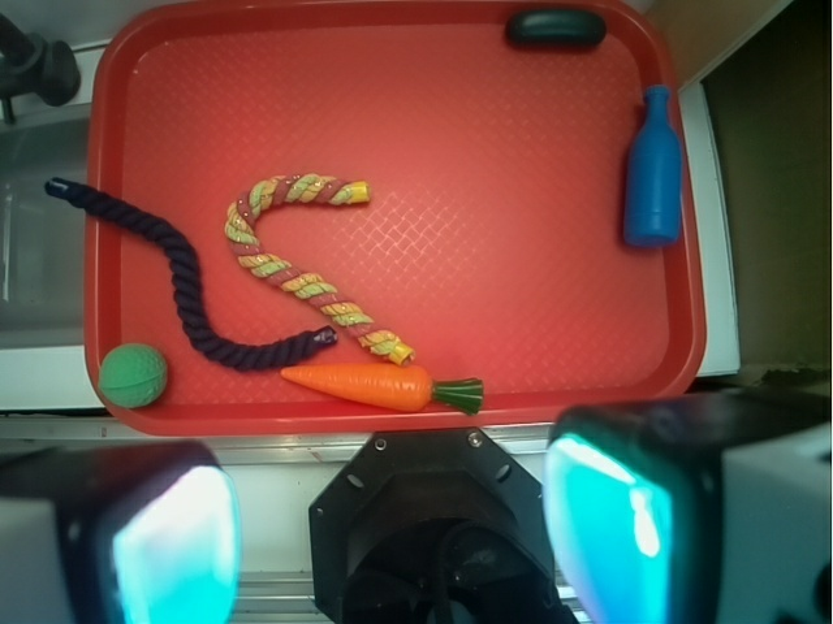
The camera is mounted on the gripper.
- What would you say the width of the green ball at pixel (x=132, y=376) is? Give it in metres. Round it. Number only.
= 0.04
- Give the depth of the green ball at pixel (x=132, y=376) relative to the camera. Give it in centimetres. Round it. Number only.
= 27
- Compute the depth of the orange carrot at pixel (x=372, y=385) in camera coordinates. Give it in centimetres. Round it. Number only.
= 28
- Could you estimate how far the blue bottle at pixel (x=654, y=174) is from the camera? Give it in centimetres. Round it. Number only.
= 28
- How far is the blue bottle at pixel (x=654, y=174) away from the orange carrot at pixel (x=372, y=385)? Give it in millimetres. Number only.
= 236
